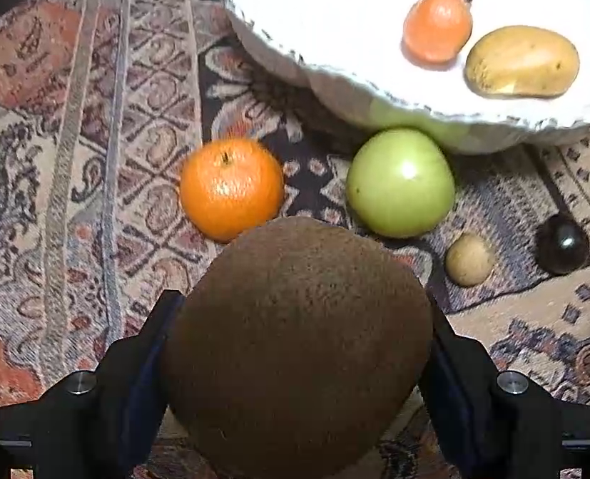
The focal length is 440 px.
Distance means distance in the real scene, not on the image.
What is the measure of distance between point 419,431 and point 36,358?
6.75 inches

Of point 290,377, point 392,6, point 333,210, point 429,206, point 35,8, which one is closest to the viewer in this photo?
point 290,377

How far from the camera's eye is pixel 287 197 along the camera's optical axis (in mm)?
216

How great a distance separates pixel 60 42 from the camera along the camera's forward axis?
279mm

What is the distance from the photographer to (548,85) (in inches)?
8.37

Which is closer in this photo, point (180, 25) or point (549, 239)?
point (549, 239)

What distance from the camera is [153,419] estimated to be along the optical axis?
0.084 meters

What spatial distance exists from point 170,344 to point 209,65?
0.215 meters

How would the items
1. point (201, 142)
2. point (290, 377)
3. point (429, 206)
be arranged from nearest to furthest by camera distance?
point (290, 377) → point (429, 206) → point (201, 142)

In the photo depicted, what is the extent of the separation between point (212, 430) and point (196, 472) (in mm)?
97

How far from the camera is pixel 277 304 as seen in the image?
82 millimetres

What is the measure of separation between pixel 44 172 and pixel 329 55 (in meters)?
0.184

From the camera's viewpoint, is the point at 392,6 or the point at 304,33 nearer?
the point at 304,33

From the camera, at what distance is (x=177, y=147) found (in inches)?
9.13

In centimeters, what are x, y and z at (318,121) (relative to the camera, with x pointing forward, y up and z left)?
(23.8, 6.5, -1.3)

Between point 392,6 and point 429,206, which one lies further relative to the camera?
point 392,6

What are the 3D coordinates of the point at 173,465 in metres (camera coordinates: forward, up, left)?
(0.159, -0.094, 0.049)

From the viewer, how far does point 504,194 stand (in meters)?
0.214

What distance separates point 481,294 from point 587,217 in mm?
85

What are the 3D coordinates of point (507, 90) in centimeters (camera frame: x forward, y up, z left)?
(22.0, 8.3, -12.3)

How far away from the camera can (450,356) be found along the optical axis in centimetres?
8.7

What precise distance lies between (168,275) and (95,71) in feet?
0.539

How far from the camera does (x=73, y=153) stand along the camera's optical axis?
0.230 meters
